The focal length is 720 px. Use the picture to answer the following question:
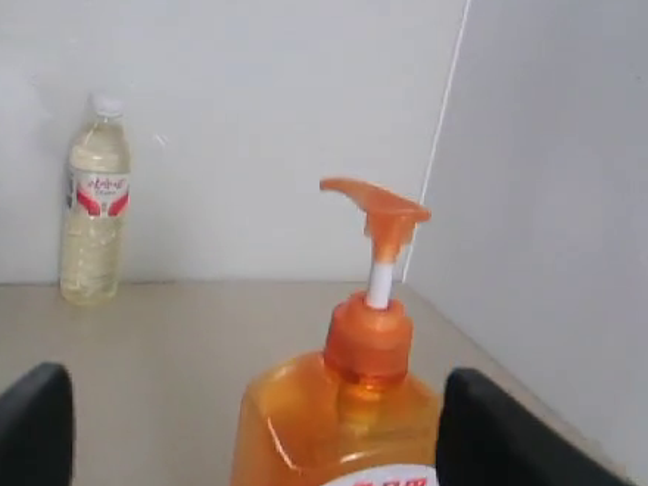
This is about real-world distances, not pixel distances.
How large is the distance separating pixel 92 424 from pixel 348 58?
1.626 feet

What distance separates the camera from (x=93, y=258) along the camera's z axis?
0.78 metres

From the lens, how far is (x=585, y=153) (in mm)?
718

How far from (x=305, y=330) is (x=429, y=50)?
36.6cm

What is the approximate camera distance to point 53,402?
3.94 inches

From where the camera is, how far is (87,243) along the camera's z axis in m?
0.77

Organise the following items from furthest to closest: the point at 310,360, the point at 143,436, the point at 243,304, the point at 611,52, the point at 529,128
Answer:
1. the point at 243,304
2. the point at 529,128
3. the point at 611,52
4. the point at 143,436
5. the point at 310,360

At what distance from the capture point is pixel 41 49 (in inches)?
28.36

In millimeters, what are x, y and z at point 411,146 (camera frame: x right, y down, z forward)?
(111, -123, 927)

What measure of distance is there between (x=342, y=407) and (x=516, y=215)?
558mm

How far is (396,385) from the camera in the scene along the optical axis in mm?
302

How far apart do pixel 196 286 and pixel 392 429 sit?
2.092 feet

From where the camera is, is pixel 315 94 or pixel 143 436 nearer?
pixel 143 436

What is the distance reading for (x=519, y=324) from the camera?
2.678ft

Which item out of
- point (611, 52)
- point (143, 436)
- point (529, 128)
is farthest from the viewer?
point (529, 128)

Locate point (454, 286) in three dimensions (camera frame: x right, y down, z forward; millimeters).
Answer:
(161, 54, 919)

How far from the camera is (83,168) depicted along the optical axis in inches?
29.15

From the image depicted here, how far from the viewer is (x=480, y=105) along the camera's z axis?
85.5 cm

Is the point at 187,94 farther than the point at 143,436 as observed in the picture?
Yes

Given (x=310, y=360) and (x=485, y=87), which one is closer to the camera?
(x=310, y=360)

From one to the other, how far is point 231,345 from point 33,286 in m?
0.25

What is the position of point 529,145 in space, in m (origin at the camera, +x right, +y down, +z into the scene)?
(0.216, -0.104, 0.785)

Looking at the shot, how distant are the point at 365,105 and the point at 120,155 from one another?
0.996 feet
